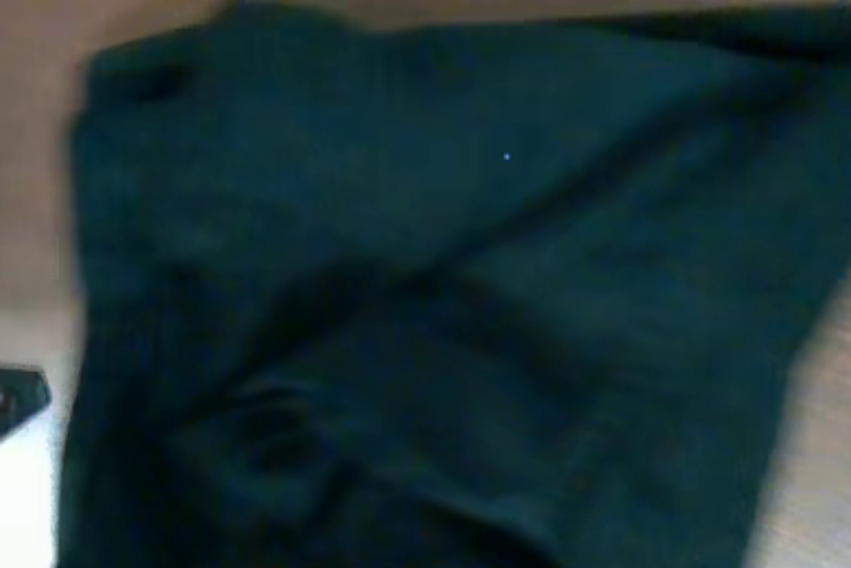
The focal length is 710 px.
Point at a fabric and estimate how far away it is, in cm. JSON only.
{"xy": [470, 247], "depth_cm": 26.3}
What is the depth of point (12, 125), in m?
0.350
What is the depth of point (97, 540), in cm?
25.0
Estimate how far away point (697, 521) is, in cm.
25.5
